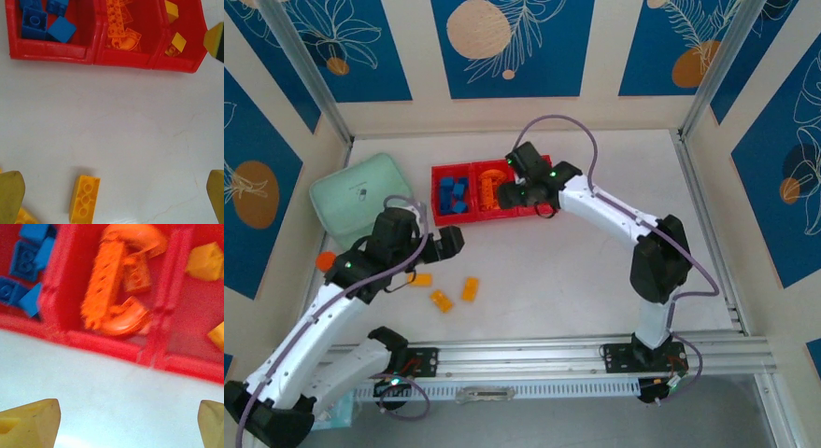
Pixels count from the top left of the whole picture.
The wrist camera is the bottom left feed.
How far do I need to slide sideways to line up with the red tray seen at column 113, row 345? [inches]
From here, 0.7 inches to the left.
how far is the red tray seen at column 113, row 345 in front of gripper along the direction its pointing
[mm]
122 millimetres from the fingertips.
